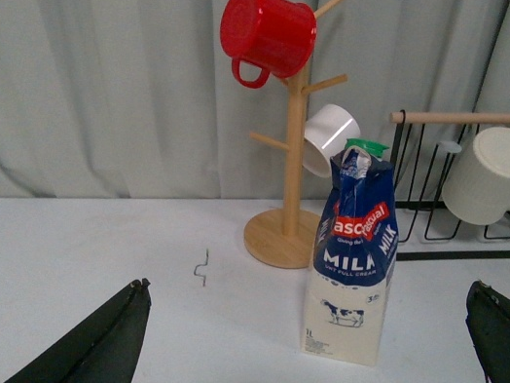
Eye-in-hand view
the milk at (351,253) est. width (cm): 7.0
